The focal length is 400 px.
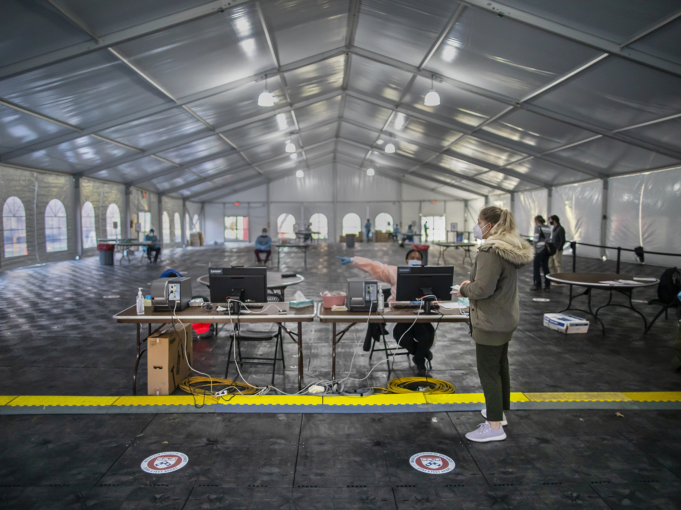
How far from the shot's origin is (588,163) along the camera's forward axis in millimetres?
13770

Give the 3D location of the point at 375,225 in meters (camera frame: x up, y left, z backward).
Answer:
(2.08, -2.43, -27.95)

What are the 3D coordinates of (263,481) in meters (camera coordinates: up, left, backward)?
(-1.35, 0.46, -2.38)

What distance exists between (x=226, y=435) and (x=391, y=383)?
1575mm

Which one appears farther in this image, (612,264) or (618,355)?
(612,264)

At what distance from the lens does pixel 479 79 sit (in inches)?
391

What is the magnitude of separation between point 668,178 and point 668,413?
11.7 m

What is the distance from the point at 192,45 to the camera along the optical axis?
305 inches

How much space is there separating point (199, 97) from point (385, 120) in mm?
8326

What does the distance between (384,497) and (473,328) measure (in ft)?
4.07

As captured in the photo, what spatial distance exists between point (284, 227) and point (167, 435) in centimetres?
2529

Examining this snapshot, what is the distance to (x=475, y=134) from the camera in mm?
13999

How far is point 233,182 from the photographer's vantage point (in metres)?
24.8

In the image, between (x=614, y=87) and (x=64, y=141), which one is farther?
(x=64, y=141)

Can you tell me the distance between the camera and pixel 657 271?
11.3 meters

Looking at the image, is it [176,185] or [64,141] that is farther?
[176,185]

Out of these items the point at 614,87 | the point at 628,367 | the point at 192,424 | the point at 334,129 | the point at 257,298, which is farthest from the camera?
the point at 334,129

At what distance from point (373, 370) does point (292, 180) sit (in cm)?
2425

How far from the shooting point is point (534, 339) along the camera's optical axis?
5334 mm

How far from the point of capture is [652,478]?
2444 mm

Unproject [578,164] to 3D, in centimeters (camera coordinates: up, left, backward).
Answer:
(317, -832, -1416)

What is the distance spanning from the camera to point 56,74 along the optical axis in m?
7.33

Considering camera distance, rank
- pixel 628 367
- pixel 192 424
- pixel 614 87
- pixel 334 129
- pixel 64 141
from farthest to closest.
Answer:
pixel 334 129
pixel 64 141
pixel 614 87
pixel 628 367
pixel 192 424
